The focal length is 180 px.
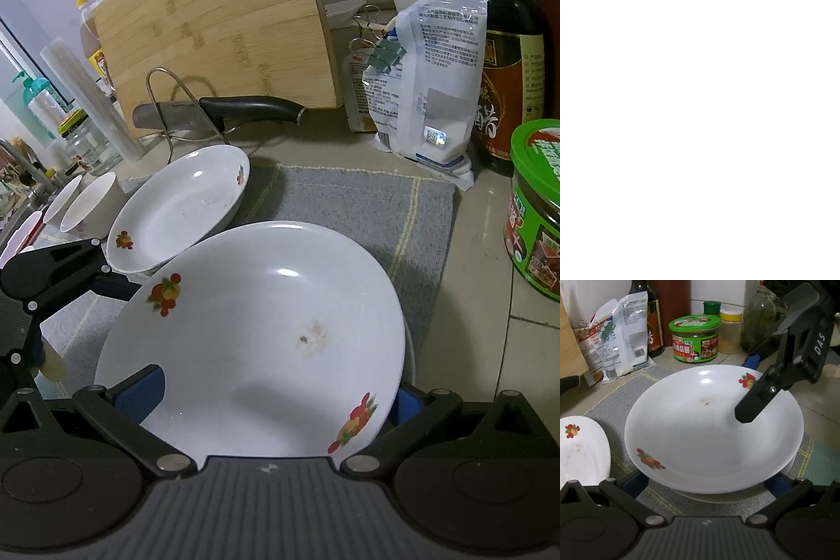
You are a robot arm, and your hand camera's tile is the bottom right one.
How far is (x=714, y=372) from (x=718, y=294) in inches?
10.55

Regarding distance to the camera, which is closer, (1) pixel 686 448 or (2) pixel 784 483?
(2) pixel 784 483

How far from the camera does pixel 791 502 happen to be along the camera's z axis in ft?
0.214

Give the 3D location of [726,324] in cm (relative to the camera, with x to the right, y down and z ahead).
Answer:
(5.3, -19.8, 32.4)

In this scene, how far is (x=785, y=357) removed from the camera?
0.366 feet

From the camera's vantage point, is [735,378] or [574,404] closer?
[735,378]

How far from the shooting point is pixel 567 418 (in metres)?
0.201

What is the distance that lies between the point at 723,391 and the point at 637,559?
8.10 inches

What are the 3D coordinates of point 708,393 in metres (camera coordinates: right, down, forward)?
(0.011, -0.034, 0.223)

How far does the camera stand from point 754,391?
128 mm

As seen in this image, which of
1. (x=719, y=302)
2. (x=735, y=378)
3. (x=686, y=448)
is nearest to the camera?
(x=686, y=448)

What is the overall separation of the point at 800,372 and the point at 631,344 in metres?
0.297

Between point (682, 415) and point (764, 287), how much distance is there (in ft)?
1.010

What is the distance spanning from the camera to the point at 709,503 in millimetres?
162

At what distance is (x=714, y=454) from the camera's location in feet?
0.529

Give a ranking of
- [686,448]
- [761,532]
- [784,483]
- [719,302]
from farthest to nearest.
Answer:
[719,302], [686,448], [784,483], [761,532]

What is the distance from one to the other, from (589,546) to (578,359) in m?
0.299

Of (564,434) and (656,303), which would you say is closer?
(564,434)

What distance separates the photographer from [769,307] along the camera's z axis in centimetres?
29.1

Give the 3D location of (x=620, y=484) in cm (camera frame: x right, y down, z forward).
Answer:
(-4.9, 3.9, 9.6)

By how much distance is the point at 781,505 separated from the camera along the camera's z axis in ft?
0.208

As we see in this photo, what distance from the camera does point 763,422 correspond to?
179 mm

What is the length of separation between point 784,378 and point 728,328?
27.7 centimetres
